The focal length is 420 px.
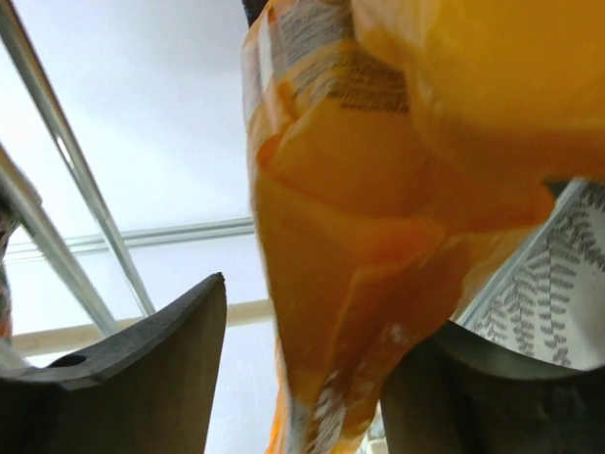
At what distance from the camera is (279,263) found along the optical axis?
2.95 inches

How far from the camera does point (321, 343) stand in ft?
0.256

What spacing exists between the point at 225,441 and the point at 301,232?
32.12 inches

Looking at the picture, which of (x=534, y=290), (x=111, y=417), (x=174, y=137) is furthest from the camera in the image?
(x=174, y=137)

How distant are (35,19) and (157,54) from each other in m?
0.133

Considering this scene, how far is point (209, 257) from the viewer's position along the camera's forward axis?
0.929 meters

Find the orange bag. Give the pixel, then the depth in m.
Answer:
(387, 188), 0.068 m

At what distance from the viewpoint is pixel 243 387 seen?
0.816 m

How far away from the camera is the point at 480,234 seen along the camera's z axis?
6.7cm

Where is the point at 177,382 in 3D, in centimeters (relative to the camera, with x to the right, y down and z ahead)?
(-2.7, 3.4, 9.1)

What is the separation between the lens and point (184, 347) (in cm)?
9.6

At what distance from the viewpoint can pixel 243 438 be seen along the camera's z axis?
0.775 meters

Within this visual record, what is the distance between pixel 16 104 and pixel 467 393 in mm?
673

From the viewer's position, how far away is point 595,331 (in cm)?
13.6

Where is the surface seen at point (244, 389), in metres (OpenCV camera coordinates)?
(-0.112, 0.316, 0.815)

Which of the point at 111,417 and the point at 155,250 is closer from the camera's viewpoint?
the point at 111,417

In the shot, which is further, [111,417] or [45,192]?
[45,192]

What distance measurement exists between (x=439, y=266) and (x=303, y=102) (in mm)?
37
